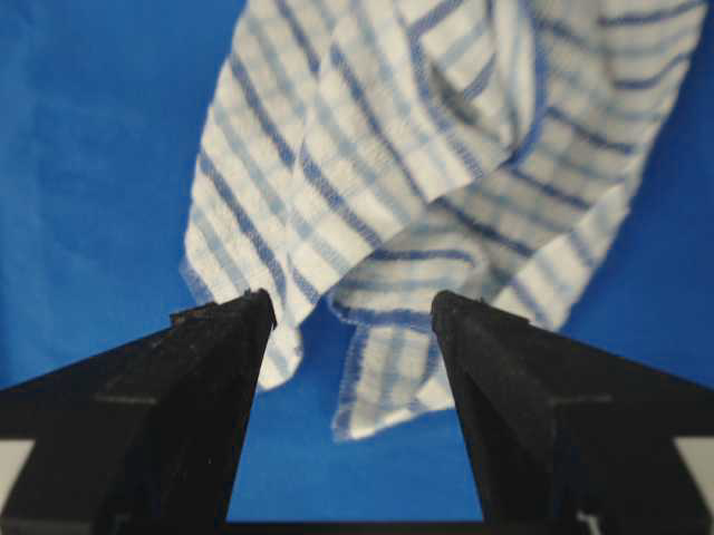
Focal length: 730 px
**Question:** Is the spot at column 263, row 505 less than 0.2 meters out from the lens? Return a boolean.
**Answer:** False

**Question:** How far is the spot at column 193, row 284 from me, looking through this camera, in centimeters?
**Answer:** I'd say 28.7 centimeters.

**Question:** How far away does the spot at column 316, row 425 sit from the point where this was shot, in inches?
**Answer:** It's 11.4 inches away.

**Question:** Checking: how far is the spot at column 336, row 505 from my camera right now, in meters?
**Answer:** Somewhere near 0.286 meters.

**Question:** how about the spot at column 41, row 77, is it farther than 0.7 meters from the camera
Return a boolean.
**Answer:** False

